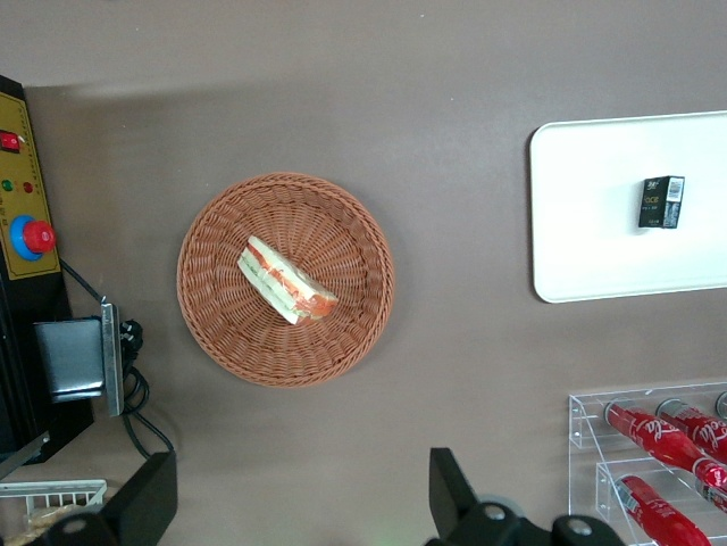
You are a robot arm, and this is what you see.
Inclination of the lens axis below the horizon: 84°
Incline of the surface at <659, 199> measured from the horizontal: 90°
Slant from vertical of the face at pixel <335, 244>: 86°
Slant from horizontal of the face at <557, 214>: 1°
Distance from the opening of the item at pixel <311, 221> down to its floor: 50mm
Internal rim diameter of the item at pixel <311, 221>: 270mm
